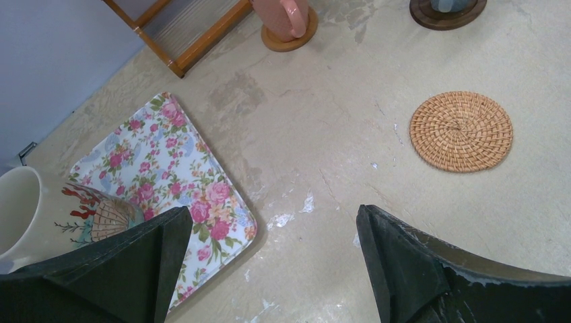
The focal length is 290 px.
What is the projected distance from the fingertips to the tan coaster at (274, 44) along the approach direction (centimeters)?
It's 34.4 cm.
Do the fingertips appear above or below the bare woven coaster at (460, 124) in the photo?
The fingertips appear below the bare woven coaster at (460, 124) in the photo.
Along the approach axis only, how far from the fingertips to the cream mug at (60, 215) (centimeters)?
Roughly 7.1 cm.
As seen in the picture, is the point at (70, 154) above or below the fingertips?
The point at (70, 154) appears above the fingertips in the picture.
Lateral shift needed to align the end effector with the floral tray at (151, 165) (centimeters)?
About 19.6 cm left.
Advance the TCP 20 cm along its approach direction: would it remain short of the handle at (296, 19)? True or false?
true
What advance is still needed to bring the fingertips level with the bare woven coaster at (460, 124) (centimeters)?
About 16.1 cm along the axis.
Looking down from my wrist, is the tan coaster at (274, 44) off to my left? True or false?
true
